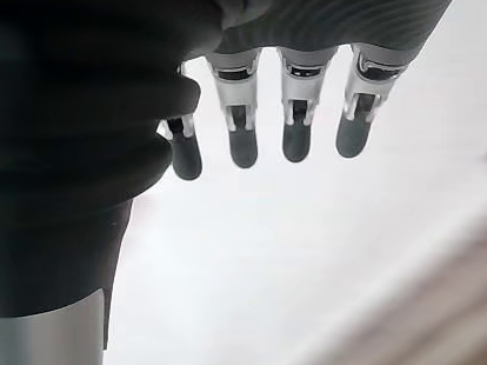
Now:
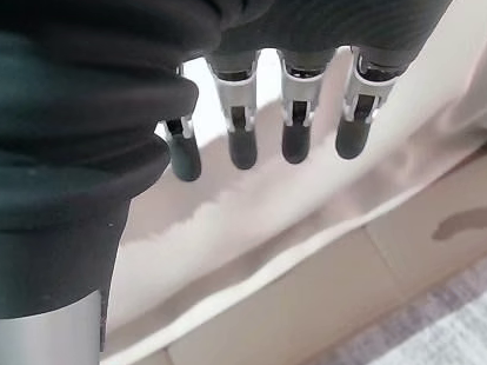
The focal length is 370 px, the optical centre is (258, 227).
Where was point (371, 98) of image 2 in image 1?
on the gripper
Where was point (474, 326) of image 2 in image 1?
out of view
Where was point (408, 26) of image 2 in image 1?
on the gripper
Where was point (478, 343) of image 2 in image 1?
out of view
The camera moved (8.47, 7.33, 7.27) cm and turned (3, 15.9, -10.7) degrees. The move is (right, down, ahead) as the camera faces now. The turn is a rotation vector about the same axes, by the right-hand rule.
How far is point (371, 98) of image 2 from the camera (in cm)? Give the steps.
Same point in image 1: it moves with the camera, so can't triangulate
Depth by eye ~ 12.9 cm
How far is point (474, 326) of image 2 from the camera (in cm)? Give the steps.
Same point in image 1: out of view, so can't triangulate
Depth by eye ~ 55.9 cm
